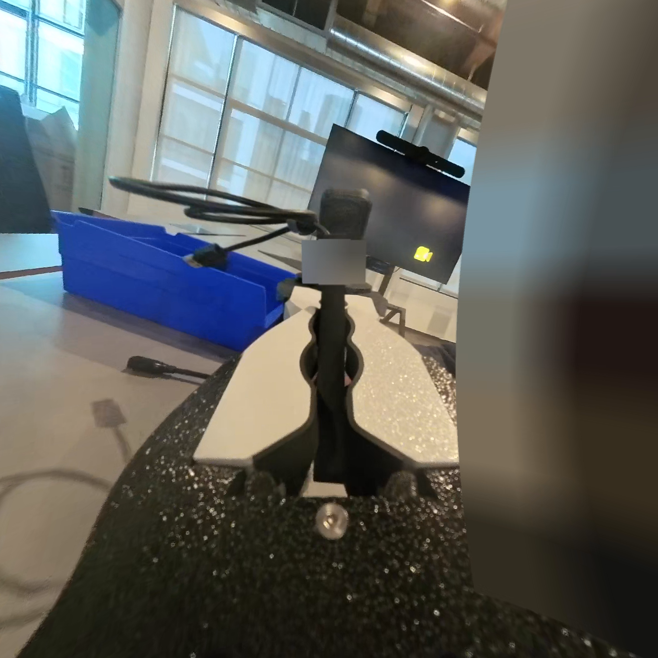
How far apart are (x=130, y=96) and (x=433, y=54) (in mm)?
3450

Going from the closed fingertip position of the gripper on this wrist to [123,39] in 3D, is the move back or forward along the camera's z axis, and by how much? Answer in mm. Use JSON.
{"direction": "forward", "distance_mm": 2783}

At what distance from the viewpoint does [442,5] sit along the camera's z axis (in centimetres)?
239.5

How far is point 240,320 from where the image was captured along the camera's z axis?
0.364m

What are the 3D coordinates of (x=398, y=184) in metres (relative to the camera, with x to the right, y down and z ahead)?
(0.666, -1.383, 2.649)

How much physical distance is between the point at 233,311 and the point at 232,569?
341 millimetres

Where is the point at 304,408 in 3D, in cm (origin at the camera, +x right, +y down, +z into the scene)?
(-0.7, 2.2, 7.6)

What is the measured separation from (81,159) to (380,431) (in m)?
4.686

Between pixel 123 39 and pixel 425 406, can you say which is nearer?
pixel 425 406

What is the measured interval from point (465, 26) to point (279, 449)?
3920 mm

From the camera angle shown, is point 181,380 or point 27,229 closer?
point 181,380

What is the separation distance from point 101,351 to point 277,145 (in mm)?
4234

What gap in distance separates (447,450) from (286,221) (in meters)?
0.120

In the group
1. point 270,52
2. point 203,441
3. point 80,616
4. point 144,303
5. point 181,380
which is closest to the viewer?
point 80,616

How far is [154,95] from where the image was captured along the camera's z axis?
3.357 m

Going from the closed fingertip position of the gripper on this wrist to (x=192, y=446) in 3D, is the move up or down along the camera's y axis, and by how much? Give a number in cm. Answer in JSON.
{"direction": "down", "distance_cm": 3.7}

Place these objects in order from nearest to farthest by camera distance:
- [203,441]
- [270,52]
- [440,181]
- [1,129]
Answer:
[203,441] < [1,129] < [440,181] < [270,52]

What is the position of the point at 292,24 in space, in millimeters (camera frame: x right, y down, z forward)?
(-341, -2867, 2603)

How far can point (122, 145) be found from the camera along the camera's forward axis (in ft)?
10.920

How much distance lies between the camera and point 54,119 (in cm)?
287.9

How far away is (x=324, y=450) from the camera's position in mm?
103

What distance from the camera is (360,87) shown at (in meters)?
3.476

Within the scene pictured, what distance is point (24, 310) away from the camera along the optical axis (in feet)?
1.011

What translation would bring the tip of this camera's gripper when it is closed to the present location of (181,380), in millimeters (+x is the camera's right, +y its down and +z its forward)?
(-154, 63, 143)

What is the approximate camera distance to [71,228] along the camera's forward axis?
13.59 inches

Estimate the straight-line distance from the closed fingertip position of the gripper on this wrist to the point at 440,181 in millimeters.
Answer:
3090

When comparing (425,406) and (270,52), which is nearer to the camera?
(425,406)
